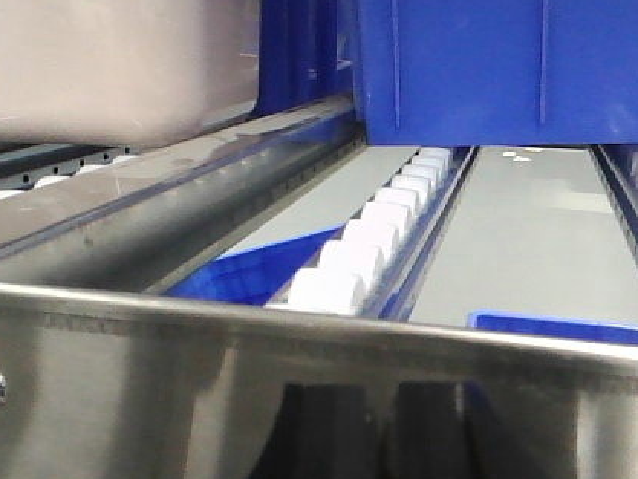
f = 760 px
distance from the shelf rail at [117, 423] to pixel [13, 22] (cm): 36.4
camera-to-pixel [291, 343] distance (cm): 15.0
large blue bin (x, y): [605, 11]
